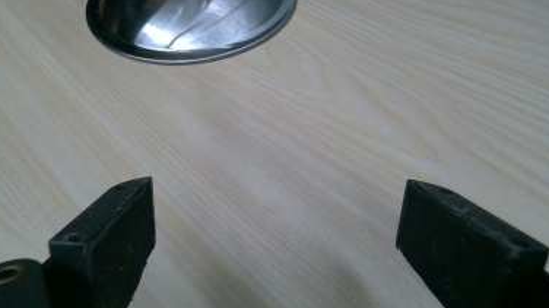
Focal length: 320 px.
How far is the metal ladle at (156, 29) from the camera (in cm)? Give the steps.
True size ≈ 12.3 cm
Endpoints: (91, 29), (278, 29)
Size in the image = 278 − 91 = 187 px
Depth = focal length × true size / size in the image = 320 × 12.3 / 187 = 21.0 cm
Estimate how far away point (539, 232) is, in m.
0.129
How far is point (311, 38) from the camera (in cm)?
20.0
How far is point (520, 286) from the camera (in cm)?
6.0
